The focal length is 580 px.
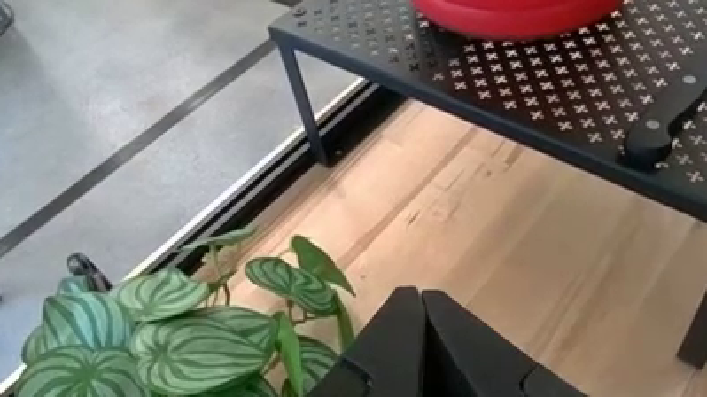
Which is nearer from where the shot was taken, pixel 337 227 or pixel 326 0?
pixel 326 0

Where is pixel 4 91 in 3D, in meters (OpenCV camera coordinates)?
(-1.427, -0.437, 2.377)

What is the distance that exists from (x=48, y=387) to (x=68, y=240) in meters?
1.665

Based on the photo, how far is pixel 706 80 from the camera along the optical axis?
281mm

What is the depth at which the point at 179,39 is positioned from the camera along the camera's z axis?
2.388 m

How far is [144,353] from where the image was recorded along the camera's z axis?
0.790 feet

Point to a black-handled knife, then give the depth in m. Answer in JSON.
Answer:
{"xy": [706, 64], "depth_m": 0.290}

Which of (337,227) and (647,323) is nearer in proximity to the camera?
(647,323)

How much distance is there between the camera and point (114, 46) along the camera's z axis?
96.46 inches

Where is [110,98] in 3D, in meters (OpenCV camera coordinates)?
(-0.919, -0.377, 2.203)

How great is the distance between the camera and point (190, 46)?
92.23 inches

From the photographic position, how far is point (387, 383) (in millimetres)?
68

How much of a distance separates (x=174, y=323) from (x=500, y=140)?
315 mm

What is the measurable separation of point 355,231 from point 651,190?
22.8 cm

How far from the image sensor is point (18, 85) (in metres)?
2.380

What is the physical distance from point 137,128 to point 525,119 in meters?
1.948

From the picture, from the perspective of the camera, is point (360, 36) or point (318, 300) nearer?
point (318, 300)

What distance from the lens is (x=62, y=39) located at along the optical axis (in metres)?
2.575
